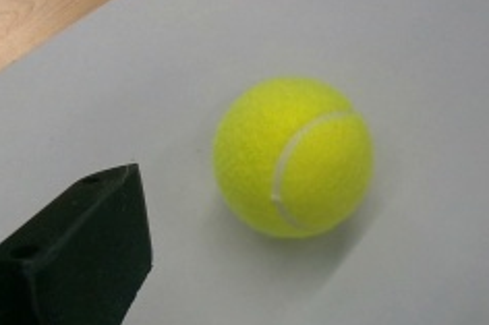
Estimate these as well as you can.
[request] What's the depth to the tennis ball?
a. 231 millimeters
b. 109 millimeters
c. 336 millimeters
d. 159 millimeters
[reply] d. 159 millimeters
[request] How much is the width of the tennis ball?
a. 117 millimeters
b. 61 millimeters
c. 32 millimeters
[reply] b. 61 millimeters
